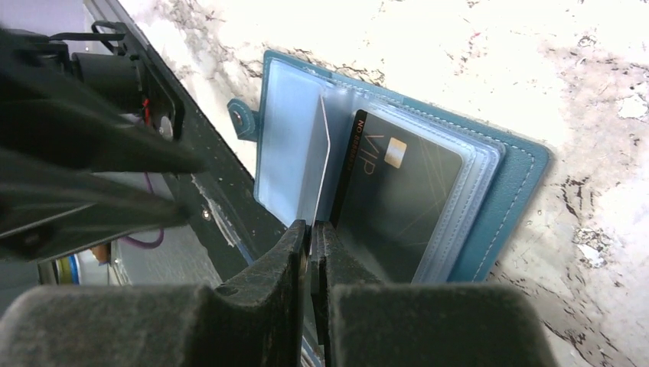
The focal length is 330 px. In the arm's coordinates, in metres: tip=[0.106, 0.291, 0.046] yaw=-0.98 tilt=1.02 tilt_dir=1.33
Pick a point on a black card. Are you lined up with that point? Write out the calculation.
Black card: at (399, 172)
Going straight down, the gripper lands at: (343, 217)
Offset right in the image ~ 0.030 m
Offset up in the image ~ 0.025 m
Image right, in the arm's axes = (cos(yaw), sin(yaw)) = (cos(-0.98), sin(-0.98)) = (0.557, -0.830)
Image up, in the arm's axes = (-sin(yaw), cos(yaw)) = (0.830, 0.557)
Move = offset right * image right + offset up * image up = 0.030 * (0.557, -0.830) + 0.025 * (0.830, 0.557) = (0.037, -0.011) m
New position = tip + move = (0.106, 0.291) + (0.037, -0.011) = (0.143, 0.280) m
Length of the move = sqrt(0.037**2 + (-0.011)**2) = 0.039 m
Lined up (within 0.02 m)? 0.039 >= 0.02, so no
